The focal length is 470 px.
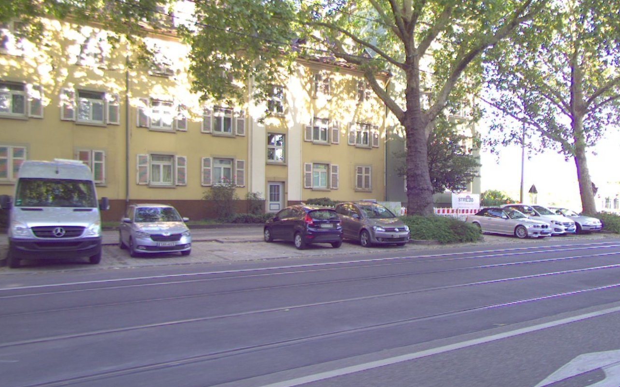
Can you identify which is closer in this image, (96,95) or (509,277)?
(509,277)

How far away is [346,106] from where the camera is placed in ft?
107

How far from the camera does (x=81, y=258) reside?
1300cm

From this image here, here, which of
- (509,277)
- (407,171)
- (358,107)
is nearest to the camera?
(509,277)

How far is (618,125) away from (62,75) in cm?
3436

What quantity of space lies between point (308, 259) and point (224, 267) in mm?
2314

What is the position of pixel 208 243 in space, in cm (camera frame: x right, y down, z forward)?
(-358, 171, 1699)

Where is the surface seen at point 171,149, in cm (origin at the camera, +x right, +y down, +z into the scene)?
(-758, -231, 2668)

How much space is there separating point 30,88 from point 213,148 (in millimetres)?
9215

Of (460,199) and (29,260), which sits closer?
(29,260)

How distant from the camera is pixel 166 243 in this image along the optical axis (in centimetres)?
1353

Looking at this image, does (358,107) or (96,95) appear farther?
(358,107)

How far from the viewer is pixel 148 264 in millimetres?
12519

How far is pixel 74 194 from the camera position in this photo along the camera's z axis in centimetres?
1349

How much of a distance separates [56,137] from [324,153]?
15.5m

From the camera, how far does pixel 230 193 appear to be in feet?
92.9

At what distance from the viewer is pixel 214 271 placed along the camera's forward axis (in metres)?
10.1

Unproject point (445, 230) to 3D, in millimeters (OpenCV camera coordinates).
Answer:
(5503, 1440, 18987)

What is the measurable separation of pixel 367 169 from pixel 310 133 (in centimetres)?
515

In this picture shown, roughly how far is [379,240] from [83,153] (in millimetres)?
16132

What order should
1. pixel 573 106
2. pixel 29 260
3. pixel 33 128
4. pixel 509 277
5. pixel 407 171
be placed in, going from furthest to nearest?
pixel 573 106 > pixel 33 128 > pixel 407 171 > pixel 29 260 > pixel 509 277

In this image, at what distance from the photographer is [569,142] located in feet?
93.2

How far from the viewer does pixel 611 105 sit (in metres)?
30.1
